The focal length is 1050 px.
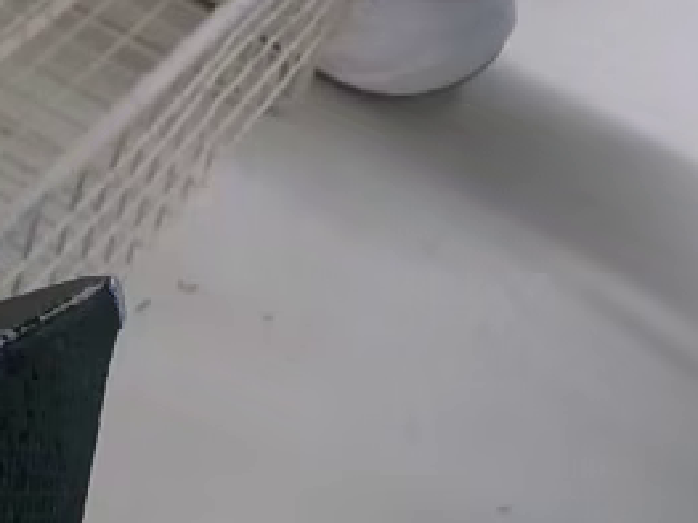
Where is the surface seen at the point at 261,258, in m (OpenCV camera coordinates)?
(-0.022, -0.001, 0.270)

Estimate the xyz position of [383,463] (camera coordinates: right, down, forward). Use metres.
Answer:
(0.008, 0.046, 0.243)

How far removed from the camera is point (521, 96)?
0.36 metres

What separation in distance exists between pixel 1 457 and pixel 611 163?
0.31m

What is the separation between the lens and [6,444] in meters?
0.07

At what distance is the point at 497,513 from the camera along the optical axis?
0.803ft

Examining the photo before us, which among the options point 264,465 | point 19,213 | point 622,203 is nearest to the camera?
point 19,213

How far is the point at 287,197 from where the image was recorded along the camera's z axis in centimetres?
28.7

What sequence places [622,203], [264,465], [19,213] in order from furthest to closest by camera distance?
1. [622,203]
2. [264,465]
3. [19,213]

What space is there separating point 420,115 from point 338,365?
0.11 meters

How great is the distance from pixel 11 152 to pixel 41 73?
0.097 ft

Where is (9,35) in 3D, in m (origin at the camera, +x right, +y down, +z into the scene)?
(-0.090, -0.060, 0.280)

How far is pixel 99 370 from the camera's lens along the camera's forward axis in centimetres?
9.5

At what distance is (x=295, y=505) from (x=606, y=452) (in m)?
0.09

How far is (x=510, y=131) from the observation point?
13.70 inches

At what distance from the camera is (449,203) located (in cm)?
31.2

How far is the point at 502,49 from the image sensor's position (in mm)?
379

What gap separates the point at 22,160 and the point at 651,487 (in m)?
0.18

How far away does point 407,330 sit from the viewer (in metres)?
0.27

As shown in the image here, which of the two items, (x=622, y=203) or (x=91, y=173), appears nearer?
(x=91, y=173)

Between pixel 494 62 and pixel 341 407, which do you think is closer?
pixel 341 407

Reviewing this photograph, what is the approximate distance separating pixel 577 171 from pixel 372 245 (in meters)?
0.10

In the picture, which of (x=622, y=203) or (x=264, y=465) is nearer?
(x=264, y=465)
